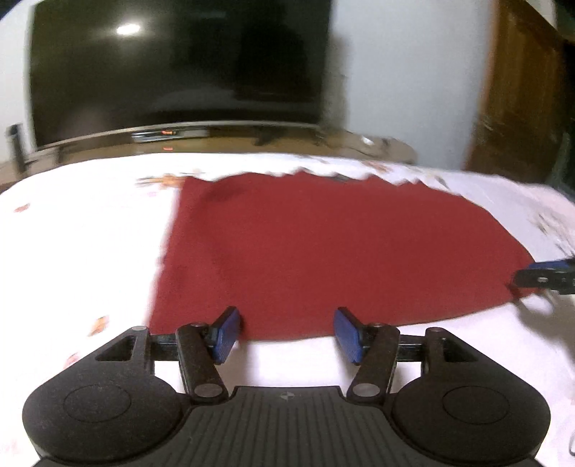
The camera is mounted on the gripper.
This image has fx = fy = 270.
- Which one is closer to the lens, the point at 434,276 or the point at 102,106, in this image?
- That would be the point at 434,276.
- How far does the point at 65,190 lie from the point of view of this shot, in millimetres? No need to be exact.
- I'd estimate 295 mm.
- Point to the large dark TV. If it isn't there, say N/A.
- 172,72
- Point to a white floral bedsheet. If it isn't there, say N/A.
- 83,251
